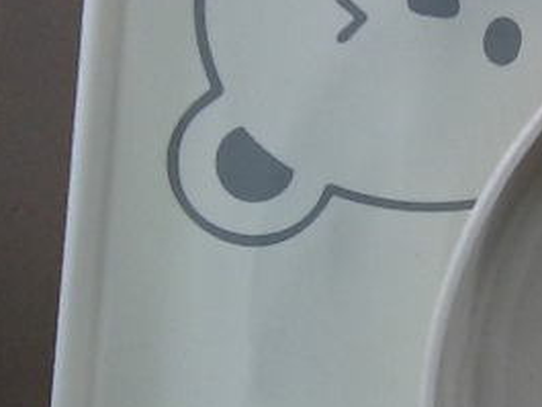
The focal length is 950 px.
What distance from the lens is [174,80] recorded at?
0.699 feet

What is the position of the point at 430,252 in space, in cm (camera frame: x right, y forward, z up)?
(3.8, 22.2, -1.2)

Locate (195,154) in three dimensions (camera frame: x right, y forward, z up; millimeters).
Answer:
(-16, 215, 11)

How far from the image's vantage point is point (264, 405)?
22.5cm

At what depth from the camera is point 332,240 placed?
0.722 ft

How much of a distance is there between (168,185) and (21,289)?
4.7 centimetres

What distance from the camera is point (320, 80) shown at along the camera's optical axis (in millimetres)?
214

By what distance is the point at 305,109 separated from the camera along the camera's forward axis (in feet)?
0.705

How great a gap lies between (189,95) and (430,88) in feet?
0.179

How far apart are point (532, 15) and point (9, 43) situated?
12.0cm

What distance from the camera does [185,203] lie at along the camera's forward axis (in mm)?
217

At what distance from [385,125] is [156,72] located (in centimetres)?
5.2

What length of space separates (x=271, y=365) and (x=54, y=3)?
0.315 ft

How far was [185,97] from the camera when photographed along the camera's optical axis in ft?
0.700

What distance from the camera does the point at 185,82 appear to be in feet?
0.699

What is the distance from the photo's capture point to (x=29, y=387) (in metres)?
0.238

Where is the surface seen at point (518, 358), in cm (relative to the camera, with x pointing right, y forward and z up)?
(5.9, 22.2, -3.8)

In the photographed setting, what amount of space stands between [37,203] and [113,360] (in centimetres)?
4.1
